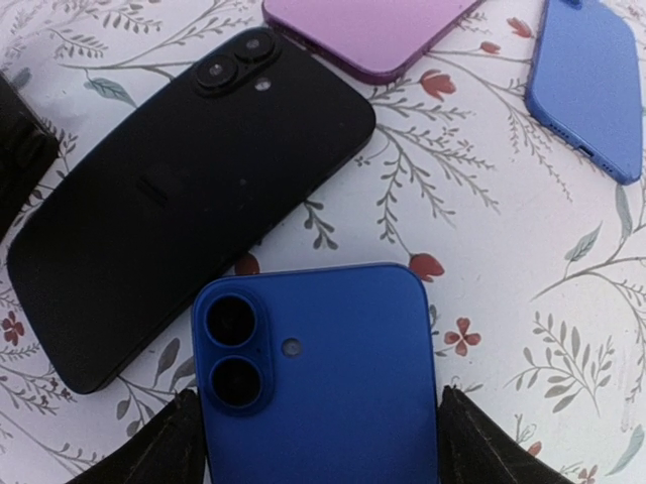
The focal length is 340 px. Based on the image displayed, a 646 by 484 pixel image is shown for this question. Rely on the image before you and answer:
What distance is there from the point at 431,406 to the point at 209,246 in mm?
81

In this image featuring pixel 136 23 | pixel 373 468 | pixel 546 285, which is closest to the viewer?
pixel 373 468

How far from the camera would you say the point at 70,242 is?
0.10 metres

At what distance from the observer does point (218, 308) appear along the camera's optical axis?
8.9 centimetres

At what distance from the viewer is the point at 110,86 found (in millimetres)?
124

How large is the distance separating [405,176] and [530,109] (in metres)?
0.07

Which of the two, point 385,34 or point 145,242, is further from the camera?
point 385,34

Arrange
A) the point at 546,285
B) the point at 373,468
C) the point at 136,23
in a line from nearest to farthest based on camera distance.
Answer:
the point at 373,468 → the point at 546,285 → the point at 136,23

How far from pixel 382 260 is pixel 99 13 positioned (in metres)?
0.20

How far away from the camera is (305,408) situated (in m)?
0.09

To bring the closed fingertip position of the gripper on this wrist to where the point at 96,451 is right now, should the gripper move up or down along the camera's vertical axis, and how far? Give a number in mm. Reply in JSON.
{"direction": "down", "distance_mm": 26}

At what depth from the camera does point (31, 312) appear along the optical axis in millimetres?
95

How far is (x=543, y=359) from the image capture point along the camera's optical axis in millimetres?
100

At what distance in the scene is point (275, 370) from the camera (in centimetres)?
8.8

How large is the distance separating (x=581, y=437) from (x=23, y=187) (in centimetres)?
24.9

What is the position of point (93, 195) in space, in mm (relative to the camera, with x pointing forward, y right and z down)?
(105, -81, -15)

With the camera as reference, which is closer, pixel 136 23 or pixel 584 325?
pixel 584 325

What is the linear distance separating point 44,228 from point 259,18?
126 millimetres

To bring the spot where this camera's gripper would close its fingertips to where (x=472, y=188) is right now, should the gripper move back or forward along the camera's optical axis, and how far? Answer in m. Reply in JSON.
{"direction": "forward", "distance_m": 0.020}

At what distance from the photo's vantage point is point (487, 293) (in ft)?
0.35

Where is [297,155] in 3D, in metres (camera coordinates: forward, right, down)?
(0.108, -0.007, -0.026)

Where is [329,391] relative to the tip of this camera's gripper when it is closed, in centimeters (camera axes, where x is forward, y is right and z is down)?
(-0.6, 0.2, -1.0)

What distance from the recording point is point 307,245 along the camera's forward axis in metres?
0.11

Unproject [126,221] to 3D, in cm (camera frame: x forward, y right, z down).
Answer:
(10.3, -6.5, -0.5)

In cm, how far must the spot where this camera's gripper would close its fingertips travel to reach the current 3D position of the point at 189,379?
4.3

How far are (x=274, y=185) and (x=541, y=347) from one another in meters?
0.11

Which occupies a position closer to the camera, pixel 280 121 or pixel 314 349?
pixel 314 349
